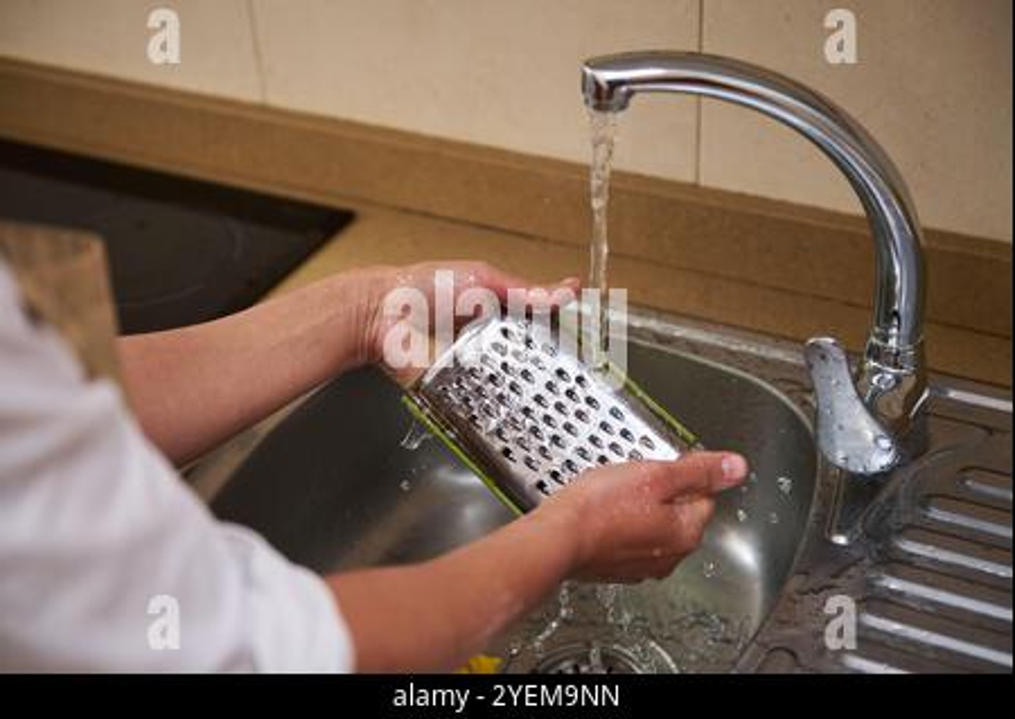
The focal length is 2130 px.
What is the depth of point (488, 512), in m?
1.460
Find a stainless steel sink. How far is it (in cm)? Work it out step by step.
Position in the image: (447, 506)
Edges: (231, 483), (799, 542)
Size in the image = √((799 - 231)² + (542 - 483)²) = 571 px
Actual size ≈ 37.5 cm
Distance = focal length · actual size / size in the image = 2130 · 37.5 / 571 = 139.9 cm
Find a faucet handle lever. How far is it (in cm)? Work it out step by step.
Position in the image: (846, 415)
Edges: (813, 339), (874, 472)
Size in the image = √((874 - 813)² + (472 - 339)²) = 146 px
Actual size ≈ 8.8 cm
Distance = focal length · actual size / size in the image = 2130 · 8.8 / 146 = 128.4 cm
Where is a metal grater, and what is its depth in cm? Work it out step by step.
Position in the image: (537, 411)
Edges: (418, 382), (693, 447)
Size in the image = √((693 - 418)² + (447 - 382)²) = 283 px
Actual size ≈ 17.2 cm
Distance = focal length · actual size / size in the image = 2130 · 17.2 / 283 = 129.5 cm
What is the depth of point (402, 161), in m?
1.552
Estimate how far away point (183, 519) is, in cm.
96.2
